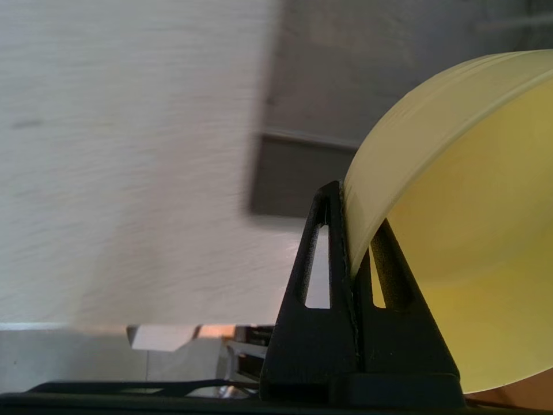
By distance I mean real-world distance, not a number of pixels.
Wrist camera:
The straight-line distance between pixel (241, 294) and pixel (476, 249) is 21 cm.
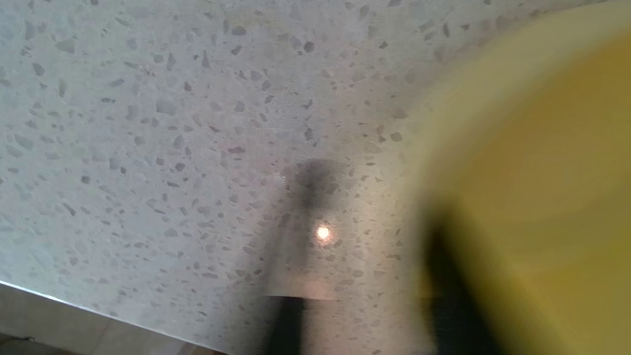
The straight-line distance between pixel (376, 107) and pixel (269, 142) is 4 cm.
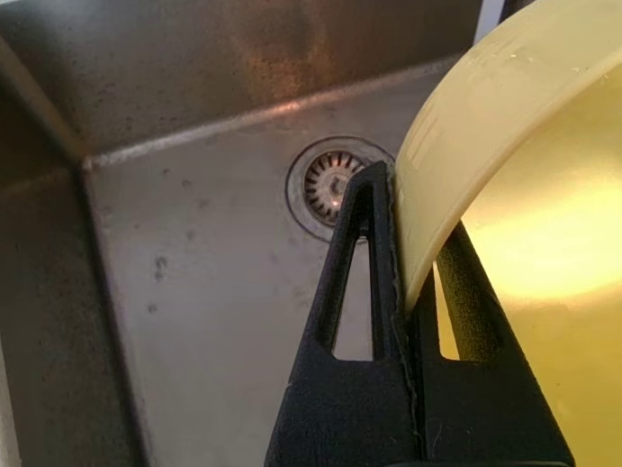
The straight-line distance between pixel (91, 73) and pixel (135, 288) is 19 cm.
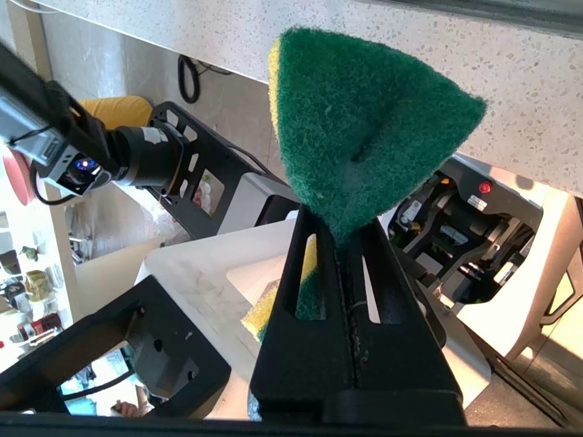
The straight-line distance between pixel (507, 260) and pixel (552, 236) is 20 cm.
